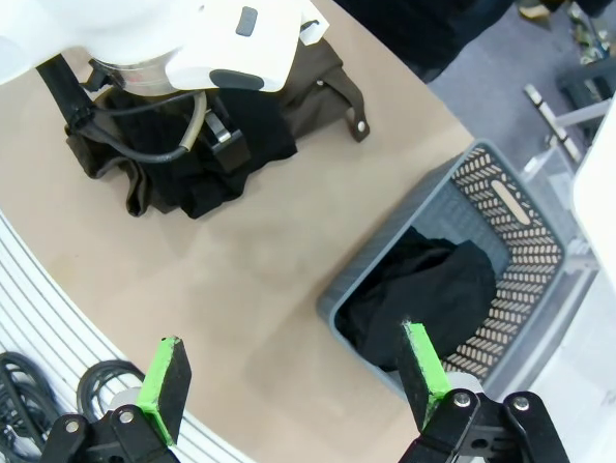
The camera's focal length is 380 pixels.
Input: How far back from the lens is the surface at column 237, row 115 in inches? Roughly is fine. Number only.
Output: 16
Input: Is the surface at column 287, row 137 nearer the camera than the surface at column 357, row 206, or is it the reverse?
Output: surface at column 287, row 137
Input: Relative to the camera, is the surface at column 460, row 111 nearer than the surface at column 412, row 215?
Output: no
Input: camera to the surface at column 333, row 269 distance pls
(Unit: inches) Roughly is fine. Number only.
Output: 20
Input: Could you estimate how far the surface at column 305, row 310 is from the camera in inches? Roughly is fine. Number only.
Output: 19
